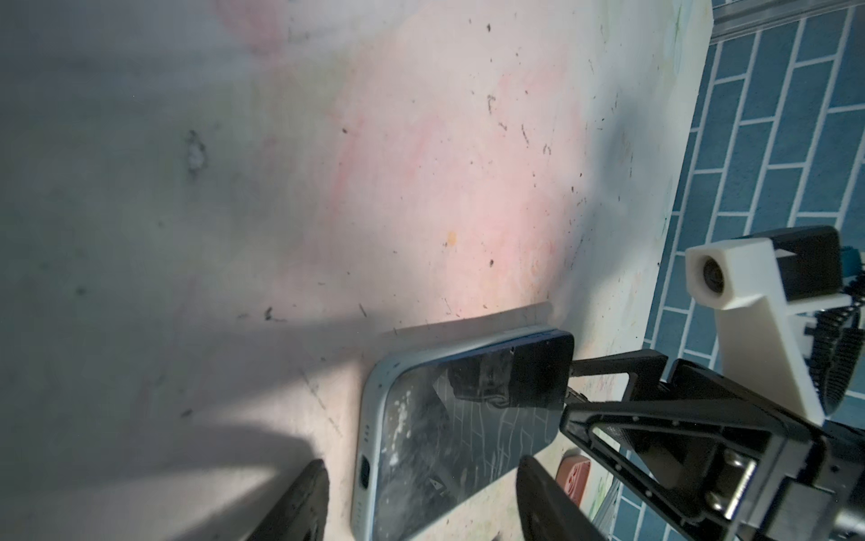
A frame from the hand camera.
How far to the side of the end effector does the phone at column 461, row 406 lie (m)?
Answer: Approximately 0.018 metres to the right.
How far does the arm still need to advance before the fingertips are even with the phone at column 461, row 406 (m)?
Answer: Roughly 0.031 metres.
